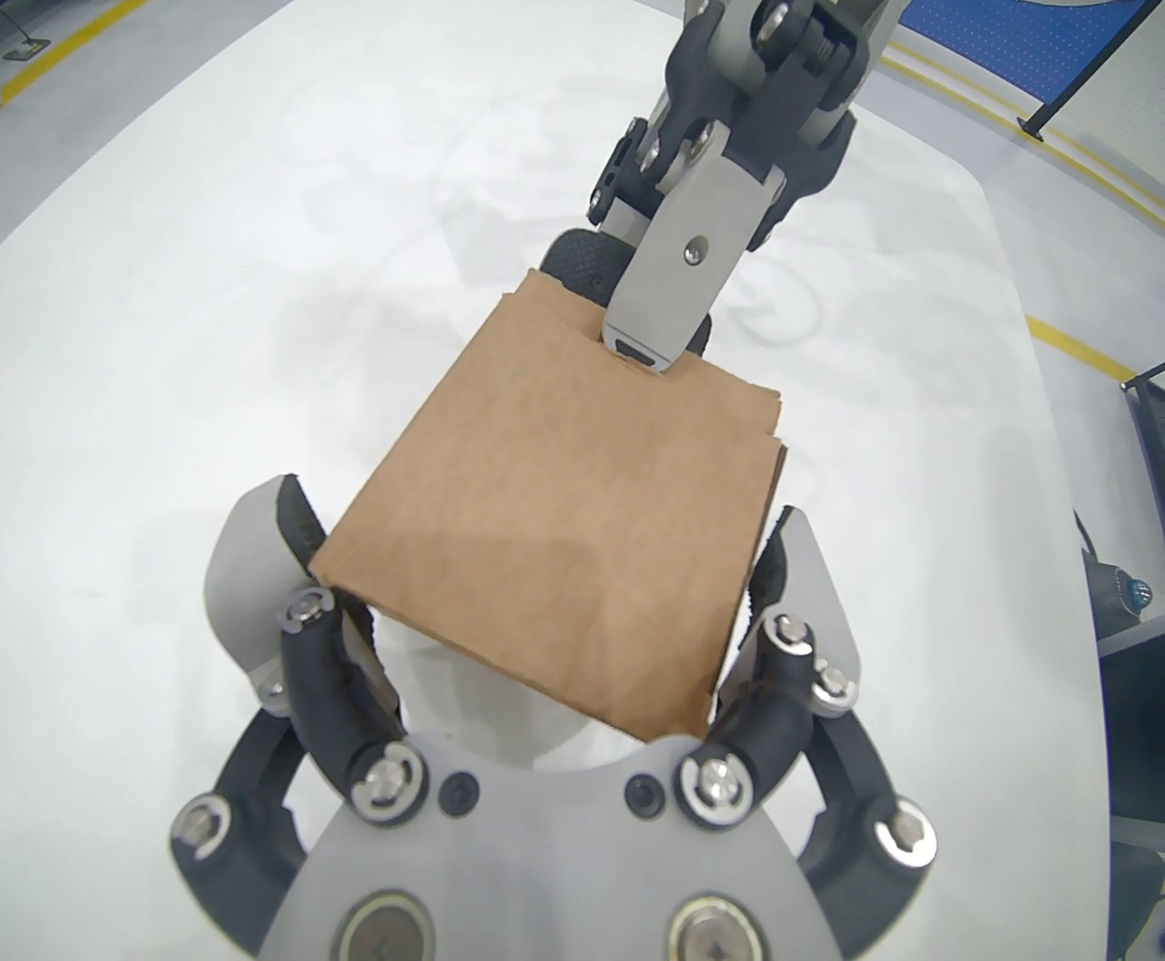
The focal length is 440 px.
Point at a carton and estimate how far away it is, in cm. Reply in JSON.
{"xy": [564, 510], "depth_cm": 9.1}
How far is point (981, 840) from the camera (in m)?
0.162
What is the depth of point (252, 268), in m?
0.188
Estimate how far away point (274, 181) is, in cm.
20.9
